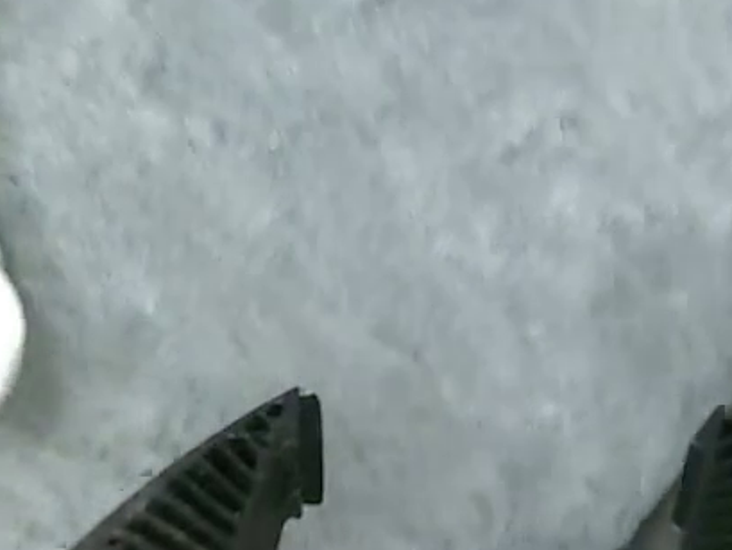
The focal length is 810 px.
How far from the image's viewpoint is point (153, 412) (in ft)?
0.75

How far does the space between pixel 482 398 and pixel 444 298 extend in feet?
0.11

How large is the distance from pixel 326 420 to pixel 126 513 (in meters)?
0.13

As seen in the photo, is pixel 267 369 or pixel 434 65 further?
pixel 267 369

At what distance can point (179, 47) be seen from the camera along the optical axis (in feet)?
0.63

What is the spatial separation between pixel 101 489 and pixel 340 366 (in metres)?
0.08

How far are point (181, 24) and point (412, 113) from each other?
5.7 centimetres

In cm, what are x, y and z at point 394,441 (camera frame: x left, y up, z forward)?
(-0.8, -4.8, 23.1)

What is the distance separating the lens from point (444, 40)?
0.627 feet

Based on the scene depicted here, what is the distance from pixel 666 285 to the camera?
0.21 meters

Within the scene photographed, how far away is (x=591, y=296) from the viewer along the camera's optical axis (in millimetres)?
212

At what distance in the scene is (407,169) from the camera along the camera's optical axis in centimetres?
20.2

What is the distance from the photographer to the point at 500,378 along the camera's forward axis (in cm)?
22.2

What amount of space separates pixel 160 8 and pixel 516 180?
0.09 m

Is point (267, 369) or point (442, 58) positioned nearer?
point (442, 58)

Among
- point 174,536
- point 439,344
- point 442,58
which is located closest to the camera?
point 174,536

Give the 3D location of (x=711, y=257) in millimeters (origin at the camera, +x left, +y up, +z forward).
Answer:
(-88, 5, 207)

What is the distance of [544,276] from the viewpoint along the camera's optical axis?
0.21 metres

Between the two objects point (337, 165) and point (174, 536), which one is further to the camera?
point (337, 165)

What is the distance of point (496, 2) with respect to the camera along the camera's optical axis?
0.19 m

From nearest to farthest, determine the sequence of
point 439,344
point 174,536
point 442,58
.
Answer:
point 174,536 → point 442,58 → point 439,344

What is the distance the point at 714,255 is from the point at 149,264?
145 mm

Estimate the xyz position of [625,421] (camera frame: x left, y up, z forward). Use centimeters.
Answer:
(-7.3, -4.1, 22.6)
